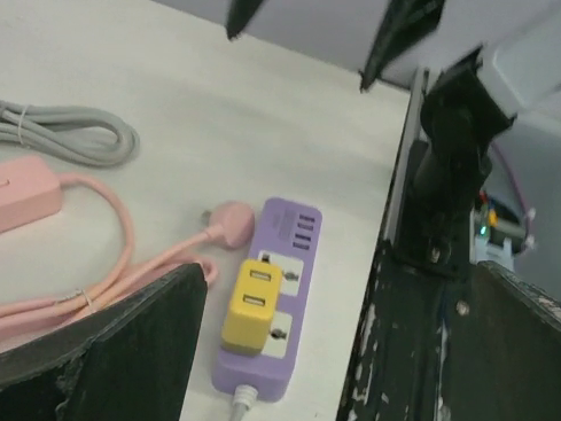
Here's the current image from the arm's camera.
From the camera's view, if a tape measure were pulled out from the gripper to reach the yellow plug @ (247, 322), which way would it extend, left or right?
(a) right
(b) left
b
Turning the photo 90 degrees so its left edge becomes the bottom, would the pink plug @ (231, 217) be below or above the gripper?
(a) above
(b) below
b
